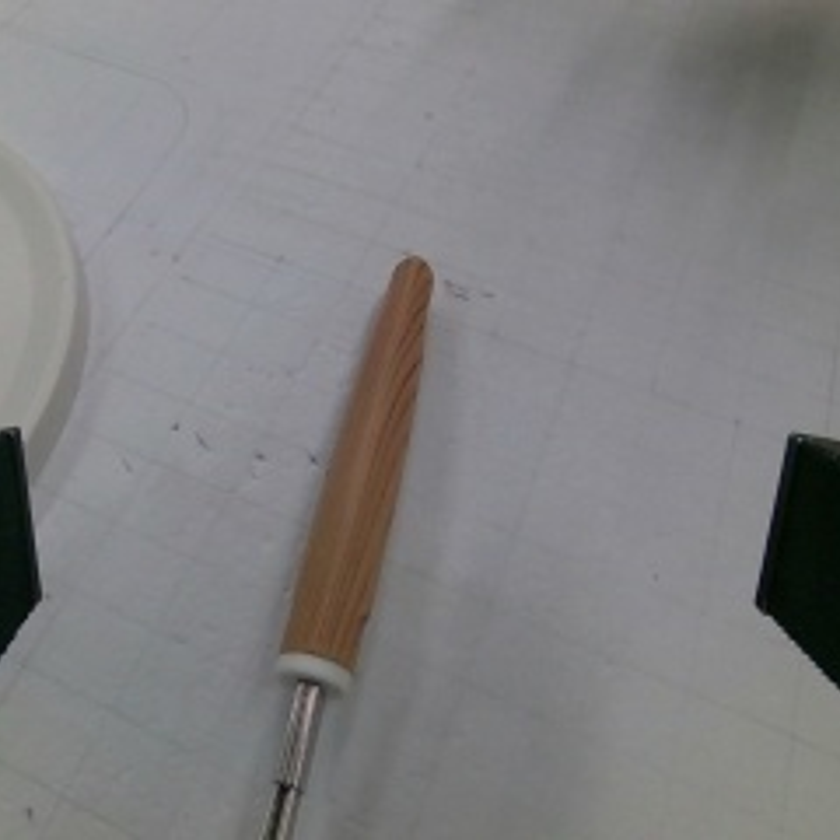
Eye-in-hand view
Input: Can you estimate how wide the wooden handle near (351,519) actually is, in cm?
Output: I'd put it at 1.7cm.
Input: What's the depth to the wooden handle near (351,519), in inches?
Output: Its depth is about 6.9in.
